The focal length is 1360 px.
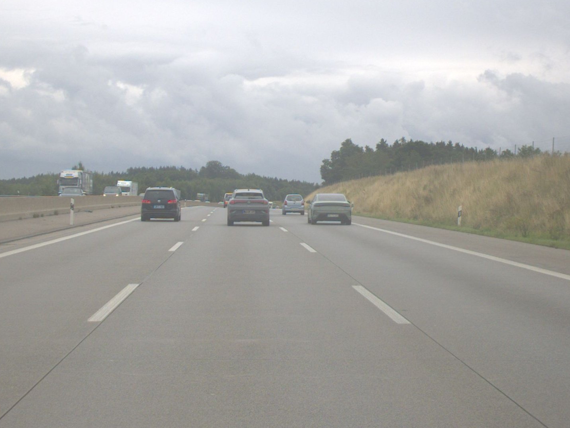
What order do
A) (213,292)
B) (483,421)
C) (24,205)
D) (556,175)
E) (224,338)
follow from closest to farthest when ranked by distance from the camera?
(483,421) < (224,338) < (213,292) < (24,205) < (556,175)

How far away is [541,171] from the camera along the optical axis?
72416 mm

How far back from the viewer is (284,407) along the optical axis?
9.67m

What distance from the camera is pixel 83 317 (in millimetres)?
15937

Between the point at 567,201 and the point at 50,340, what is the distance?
45.8 metres

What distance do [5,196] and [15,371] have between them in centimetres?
3886

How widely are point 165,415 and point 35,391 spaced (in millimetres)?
1525

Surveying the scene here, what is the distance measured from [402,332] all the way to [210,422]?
5.93 metres

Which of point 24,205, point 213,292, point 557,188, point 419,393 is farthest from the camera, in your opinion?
point 557,188

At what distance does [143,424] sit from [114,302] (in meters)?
9.37

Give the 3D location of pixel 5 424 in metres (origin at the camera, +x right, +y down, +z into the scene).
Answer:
(-1.78, 1.33, 8.66)

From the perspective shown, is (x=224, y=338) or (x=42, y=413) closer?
(x=42, y=413)

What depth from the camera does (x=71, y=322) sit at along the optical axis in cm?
1526

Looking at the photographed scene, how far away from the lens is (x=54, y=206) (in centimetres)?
6171

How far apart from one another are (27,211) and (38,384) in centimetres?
4392

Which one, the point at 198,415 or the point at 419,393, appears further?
the point at 419,393

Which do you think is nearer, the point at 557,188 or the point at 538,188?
the point at 557,188

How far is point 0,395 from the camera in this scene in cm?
993

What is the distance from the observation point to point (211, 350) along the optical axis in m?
12.7

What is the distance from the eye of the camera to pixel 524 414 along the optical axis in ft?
30.7

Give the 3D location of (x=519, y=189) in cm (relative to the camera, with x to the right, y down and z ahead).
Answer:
(1213, -128, 7057)

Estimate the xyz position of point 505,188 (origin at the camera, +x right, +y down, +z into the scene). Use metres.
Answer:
(12.08, -1.38, 74.74)

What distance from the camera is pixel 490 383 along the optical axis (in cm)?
1090
